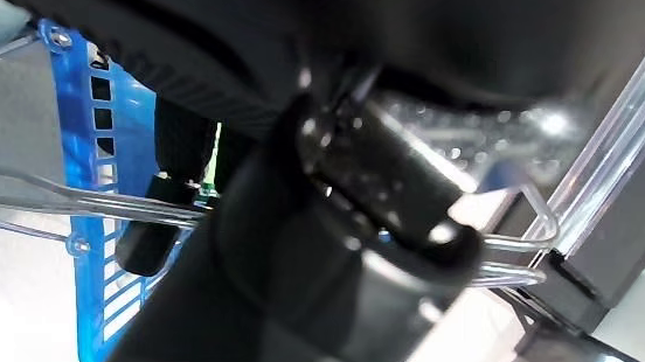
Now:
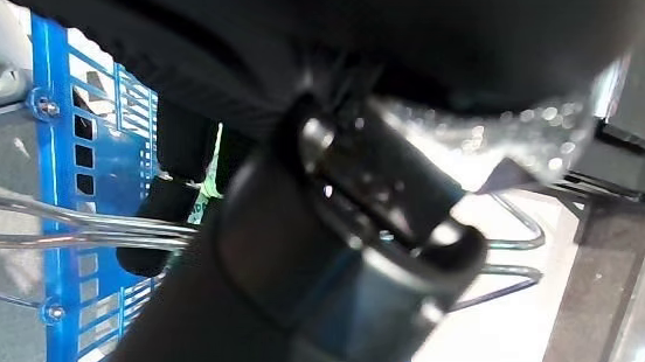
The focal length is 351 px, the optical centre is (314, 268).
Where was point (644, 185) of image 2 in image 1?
[585, 323]
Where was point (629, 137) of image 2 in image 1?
[581, 278]
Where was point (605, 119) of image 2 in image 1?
[565, 256]
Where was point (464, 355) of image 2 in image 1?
out of view
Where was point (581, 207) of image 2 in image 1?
[530, 322]
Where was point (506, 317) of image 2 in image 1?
out of view
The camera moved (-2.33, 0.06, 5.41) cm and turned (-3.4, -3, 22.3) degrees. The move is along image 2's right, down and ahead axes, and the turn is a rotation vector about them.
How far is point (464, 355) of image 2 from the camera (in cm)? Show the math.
In image 1: out of view, so can't triangulate
Depth: about 81.9 cm
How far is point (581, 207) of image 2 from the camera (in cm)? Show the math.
In image 1: (530, 322)
Lens distortion: small
Corrected for the turn = (530, 322) rotated by (3.4, 3, -22.3) degrees = (556, 211)
Shift in x = 556 - 581 = -25 px
Pixels from centre = 556 - 314 = 242 px
Depth = (focal length * move right - pixels from centre * move ahead) / shift = (351 * (-2.33) - 242 * 5.41) / (-25) = (-817.83 - 1309.22) / (-25) = -2127.05 / (-25) = 85.1 cm
